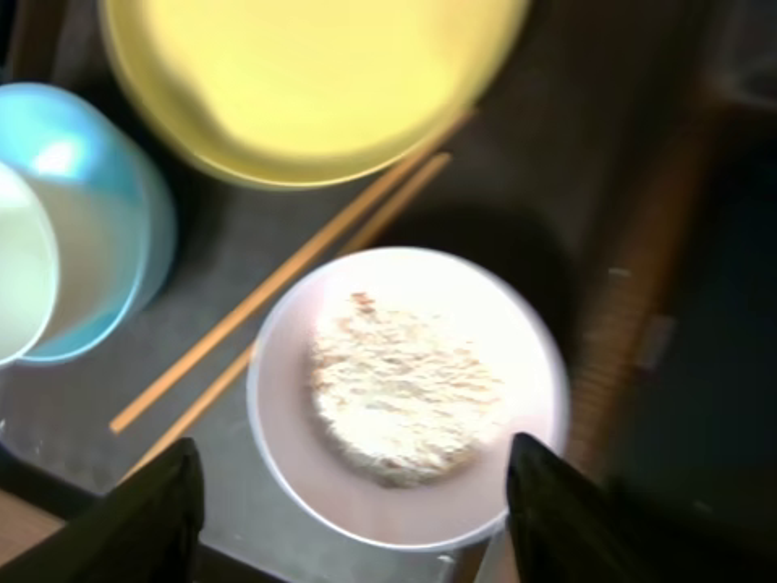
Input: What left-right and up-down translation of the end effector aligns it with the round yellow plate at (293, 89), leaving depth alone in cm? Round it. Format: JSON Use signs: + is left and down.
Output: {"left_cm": 2, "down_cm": -5}
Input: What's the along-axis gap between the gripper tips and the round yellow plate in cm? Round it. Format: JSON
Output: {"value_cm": 19}
